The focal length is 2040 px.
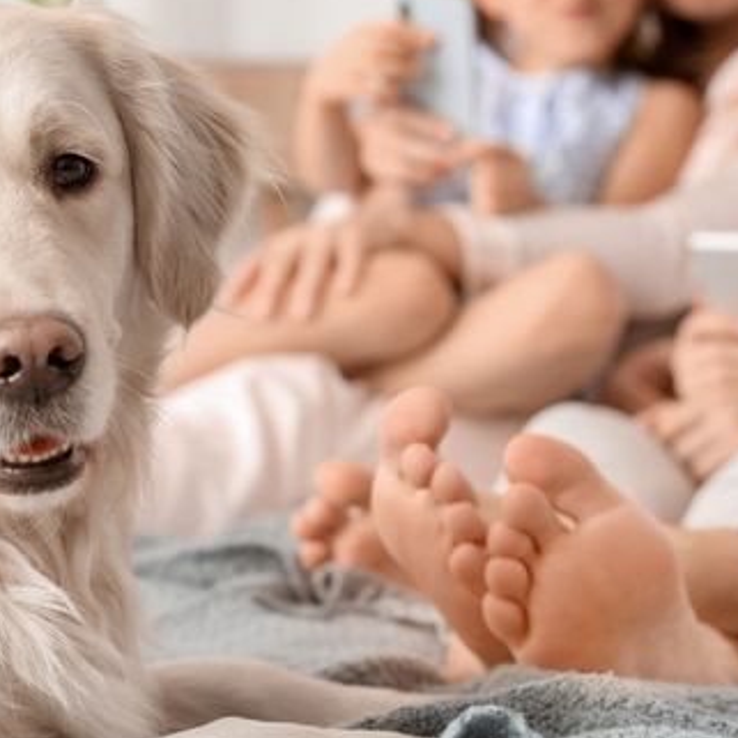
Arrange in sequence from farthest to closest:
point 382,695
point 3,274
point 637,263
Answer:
point 637,263
point 382,695
point 3,274

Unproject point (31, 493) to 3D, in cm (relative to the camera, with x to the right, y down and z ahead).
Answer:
(-20, 7, 124)

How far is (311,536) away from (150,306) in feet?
1.22

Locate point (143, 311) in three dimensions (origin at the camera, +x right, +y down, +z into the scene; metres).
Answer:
(-0.16, -0.04, 1.42)

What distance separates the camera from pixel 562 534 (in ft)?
4.55

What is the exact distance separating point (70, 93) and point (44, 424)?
0.76 ft

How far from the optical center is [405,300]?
2.27 m

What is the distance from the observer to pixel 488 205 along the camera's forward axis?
243 cm

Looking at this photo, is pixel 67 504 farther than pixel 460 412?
No

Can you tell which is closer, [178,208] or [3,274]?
[3,274]

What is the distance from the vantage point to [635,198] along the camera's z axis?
2.56 metres

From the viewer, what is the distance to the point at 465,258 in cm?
237

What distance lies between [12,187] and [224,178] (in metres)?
0.25

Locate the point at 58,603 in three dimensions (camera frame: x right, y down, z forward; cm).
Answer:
(-20, 15, 131)

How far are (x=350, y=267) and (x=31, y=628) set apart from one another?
106 centimetres

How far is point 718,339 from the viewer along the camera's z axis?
2.16 meters

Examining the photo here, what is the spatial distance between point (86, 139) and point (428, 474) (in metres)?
0.35

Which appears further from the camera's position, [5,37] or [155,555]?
[155,555]

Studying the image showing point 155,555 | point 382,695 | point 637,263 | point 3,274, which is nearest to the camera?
point 3,274

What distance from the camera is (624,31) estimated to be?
2.66 m

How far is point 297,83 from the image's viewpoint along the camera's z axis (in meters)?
3.20

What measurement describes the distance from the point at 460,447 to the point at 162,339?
2.78ft

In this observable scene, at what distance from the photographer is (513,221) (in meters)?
2.39
